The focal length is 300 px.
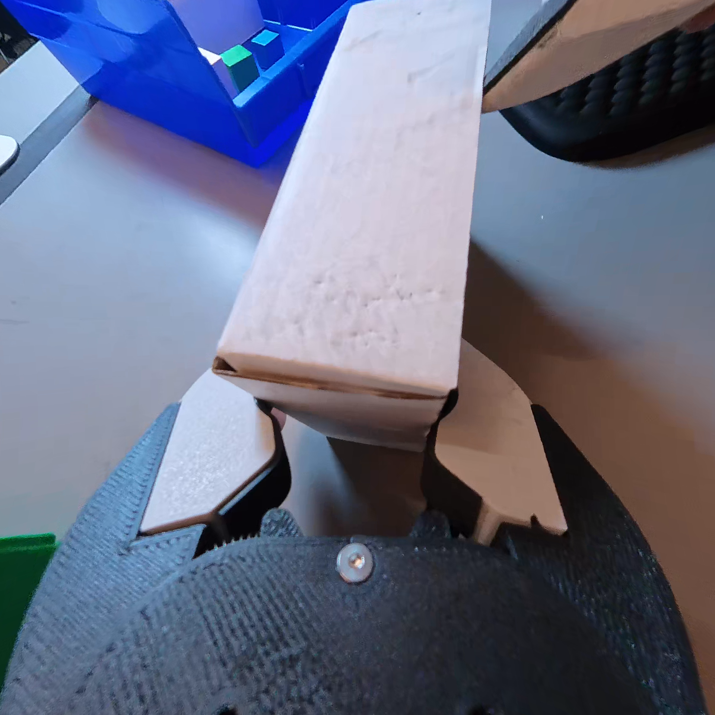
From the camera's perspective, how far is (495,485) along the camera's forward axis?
0.218 feet

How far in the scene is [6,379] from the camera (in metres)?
0.201

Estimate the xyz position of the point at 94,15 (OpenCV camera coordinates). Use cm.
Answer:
(-17.5, -22.7, 19.9)

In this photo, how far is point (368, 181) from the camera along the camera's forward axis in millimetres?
76

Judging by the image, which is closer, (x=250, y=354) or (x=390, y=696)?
(x=390, y=696)

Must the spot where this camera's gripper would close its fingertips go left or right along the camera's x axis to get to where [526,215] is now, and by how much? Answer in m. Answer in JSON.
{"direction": "right", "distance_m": 0.113}

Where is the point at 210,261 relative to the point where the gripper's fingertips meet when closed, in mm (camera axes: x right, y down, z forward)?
(-107, -61, 75)

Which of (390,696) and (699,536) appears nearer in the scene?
(390,696)

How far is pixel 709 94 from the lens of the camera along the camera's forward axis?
0.194 meters

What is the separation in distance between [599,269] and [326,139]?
0.593ft

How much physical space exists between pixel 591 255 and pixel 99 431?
1.035 ft

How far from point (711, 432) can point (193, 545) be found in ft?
0.703

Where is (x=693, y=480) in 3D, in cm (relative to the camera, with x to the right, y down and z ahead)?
(15.1, 5.5, 13.5)

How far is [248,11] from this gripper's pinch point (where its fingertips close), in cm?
40.5

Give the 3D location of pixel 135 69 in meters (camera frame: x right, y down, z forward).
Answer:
(-0.168, -0.217, 0.227)

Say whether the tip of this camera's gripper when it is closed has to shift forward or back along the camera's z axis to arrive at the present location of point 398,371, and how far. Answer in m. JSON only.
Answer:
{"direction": "back", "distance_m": 0.087}

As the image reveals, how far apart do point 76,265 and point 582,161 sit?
15.10 inches

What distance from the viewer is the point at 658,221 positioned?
186 mm

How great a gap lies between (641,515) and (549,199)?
19.0cm

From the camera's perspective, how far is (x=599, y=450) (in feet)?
0.472

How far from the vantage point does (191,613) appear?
44mm

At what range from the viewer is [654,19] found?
2.67 inches

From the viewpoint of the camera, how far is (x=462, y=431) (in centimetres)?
7.9

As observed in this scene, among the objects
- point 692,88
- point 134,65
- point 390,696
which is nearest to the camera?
point 390,696

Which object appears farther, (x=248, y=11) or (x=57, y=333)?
(x=248, y=11)

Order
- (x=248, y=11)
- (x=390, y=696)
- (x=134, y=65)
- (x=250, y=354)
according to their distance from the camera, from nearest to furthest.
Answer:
(x=390, y=696) < (x=250, y=354) < (x=134, y=65) < (x=248, y=11)

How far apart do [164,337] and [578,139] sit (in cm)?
30.7
